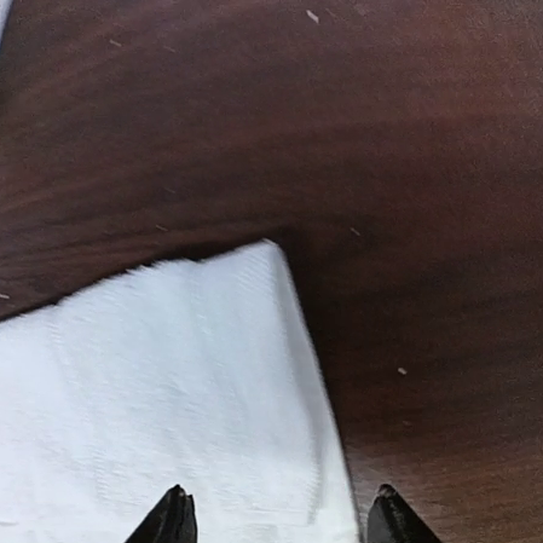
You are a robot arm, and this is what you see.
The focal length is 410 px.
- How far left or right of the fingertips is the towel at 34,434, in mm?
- 121 millimeters left
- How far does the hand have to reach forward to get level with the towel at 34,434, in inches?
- about 2.6 inches
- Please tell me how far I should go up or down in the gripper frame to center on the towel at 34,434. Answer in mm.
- 50 millimeters down
